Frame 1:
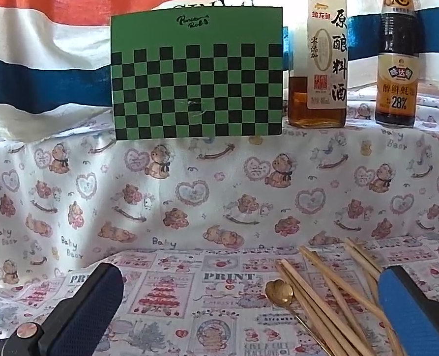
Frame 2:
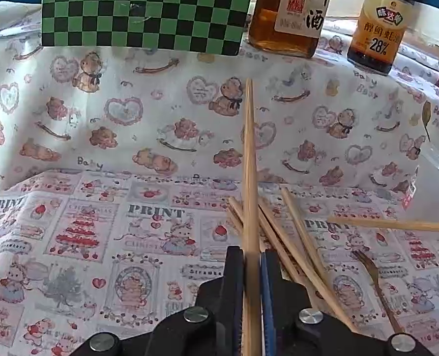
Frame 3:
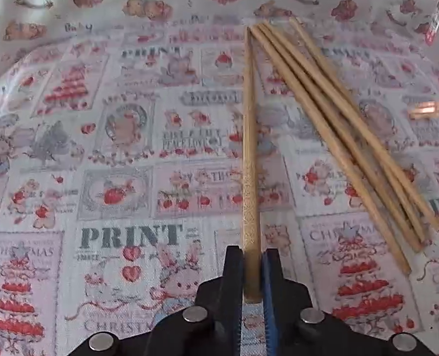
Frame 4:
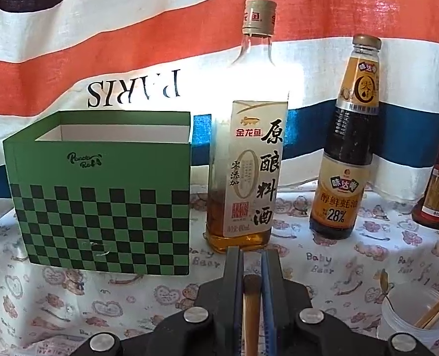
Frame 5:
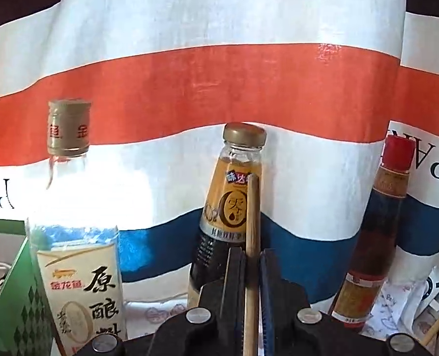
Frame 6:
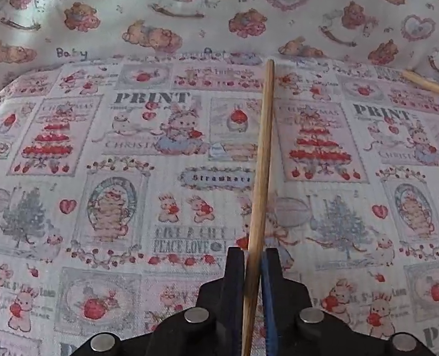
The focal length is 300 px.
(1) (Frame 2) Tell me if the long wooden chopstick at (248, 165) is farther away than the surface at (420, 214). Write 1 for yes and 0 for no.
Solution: 0
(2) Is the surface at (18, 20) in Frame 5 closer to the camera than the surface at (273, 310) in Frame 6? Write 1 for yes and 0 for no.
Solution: 0
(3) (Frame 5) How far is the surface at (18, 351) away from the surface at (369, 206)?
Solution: ~0.368 meters
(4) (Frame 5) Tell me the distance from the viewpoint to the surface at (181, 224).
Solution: ~0.269 meters
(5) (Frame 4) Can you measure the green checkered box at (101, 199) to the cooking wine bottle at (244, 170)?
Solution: ~0.133 meters
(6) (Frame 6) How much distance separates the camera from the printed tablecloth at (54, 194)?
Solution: ~0.156 meters
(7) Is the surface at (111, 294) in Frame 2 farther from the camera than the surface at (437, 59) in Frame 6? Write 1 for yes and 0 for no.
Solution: 0
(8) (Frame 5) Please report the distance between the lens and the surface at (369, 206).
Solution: ~0.302 meters
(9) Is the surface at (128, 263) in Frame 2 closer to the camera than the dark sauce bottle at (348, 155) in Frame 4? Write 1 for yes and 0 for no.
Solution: 1
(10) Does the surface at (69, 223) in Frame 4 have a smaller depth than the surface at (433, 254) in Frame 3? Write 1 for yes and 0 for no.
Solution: 0
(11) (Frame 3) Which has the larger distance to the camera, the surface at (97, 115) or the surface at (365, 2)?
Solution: The surface at (365, 2)
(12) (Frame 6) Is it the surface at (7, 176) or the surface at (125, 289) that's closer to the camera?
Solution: The surface at (125, 289)
